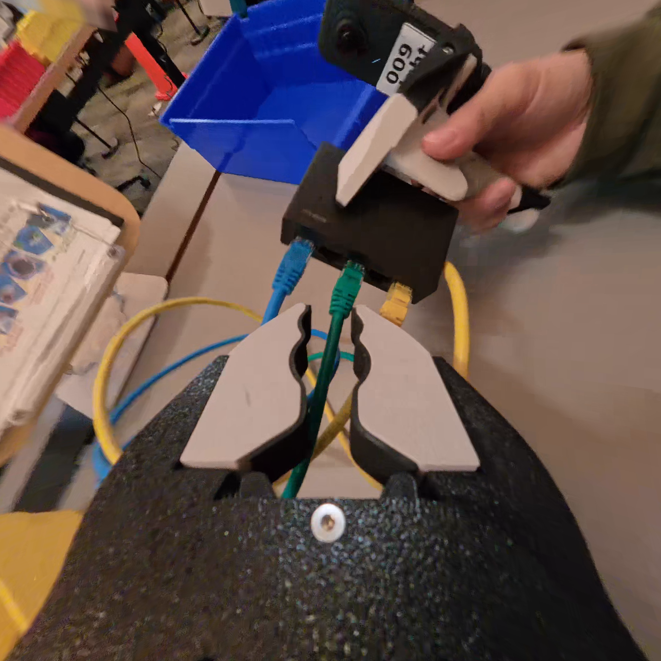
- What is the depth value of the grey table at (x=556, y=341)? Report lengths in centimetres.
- 21.3 centimetres
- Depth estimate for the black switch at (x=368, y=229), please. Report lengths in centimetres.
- 14.0 centimetres
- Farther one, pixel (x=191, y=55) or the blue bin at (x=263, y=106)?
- pixel (x=191, y=55)
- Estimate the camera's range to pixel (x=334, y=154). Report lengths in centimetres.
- 14.2 centimetres
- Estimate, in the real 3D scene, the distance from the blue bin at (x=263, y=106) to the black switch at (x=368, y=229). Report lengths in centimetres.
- 51.8 centimetres
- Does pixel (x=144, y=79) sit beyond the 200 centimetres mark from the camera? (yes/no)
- yes
